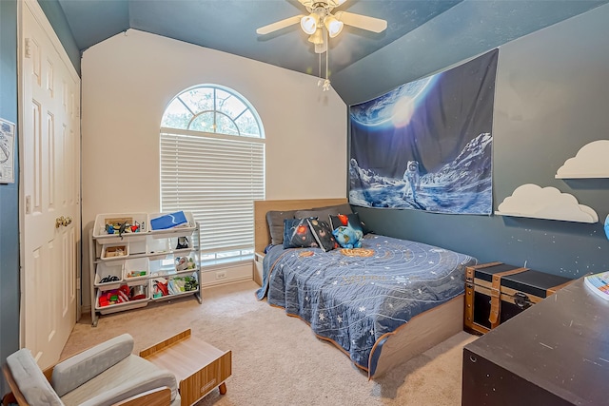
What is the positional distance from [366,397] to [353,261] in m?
1.15

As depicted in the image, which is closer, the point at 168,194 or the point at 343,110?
the point at 168,194

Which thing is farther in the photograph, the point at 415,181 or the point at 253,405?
the point at 415,181

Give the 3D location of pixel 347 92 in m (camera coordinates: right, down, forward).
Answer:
(0.64, -1.64, 4.08)

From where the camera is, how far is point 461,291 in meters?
2.38

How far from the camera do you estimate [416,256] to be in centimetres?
277

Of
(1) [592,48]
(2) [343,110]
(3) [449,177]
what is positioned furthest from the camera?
(2) [343,110]

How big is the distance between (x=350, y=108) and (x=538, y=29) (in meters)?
2.34

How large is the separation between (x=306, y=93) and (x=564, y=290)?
11.6 feet

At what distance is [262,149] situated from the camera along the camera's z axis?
11.8 feet

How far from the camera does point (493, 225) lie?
271 cm

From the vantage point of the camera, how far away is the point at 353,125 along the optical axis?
425 cm

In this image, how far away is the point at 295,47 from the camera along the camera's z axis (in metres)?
3.20

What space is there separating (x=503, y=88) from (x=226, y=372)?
3.23m

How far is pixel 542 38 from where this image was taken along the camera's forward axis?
230 cm

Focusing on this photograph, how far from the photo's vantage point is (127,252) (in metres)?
2.60

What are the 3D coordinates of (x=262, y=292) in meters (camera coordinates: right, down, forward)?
(-0.46, 0.97, 2.98)

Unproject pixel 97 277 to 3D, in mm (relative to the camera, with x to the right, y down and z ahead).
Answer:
(-1872, 671, 2490)

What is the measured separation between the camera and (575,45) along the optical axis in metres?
2.14

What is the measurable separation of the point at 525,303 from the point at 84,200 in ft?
12.8

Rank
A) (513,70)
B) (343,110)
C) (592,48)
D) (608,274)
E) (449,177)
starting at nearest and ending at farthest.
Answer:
(608,274) → (592,48) → (513,70) → (449,177) → (343,110)

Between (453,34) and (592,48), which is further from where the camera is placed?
(453,34)

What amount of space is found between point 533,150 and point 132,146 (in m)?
3.79
